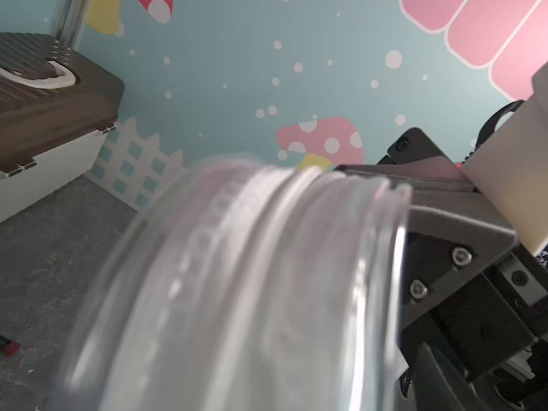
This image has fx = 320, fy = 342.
Query: To hold on to the cream block near (544, 174) for as long as possible while panning, which way should the camera go, right or left?
Result: right
Query: Which way should the camera pan to bring the cream block near (544, 174) to the centre of the view, left or right?
Result: right
